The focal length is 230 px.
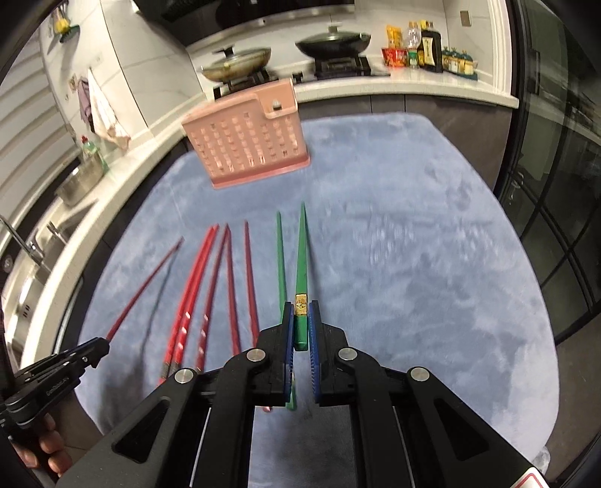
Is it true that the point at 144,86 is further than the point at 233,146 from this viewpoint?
Yes

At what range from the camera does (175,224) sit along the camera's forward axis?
363 millimetres

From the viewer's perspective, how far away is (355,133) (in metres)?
0.424

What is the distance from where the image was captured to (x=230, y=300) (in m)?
0.241

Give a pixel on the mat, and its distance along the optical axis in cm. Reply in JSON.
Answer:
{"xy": [414, 262], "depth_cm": 22.3}

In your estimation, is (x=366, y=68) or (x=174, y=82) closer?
(x=366, y=68)

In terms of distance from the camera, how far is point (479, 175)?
769 millimetres

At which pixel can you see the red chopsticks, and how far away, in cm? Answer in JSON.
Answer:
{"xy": [214, 279], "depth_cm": 26.5}

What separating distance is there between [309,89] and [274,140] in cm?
42.4

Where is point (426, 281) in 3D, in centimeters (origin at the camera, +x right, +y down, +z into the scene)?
(12.3, 2.9, 20.6)

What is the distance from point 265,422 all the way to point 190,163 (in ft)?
1.914

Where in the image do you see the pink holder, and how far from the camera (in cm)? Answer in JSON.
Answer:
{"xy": [247, 144], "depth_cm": 33.4}

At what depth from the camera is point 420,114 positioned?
62.3cm

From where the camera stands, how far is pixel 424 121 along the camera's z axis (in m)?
0.427

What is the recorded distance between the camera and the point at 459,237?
0.226 meters

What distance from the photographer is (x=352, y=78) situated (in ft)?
2.030

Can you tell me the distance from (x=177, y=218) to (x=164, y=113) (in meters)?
0.761

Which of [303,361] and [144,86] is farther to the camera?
[144,86]

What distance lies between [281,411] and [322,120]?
573 mm

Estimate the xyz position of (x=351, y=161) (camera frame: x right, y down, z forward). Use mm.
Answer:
(81, -149, 359)
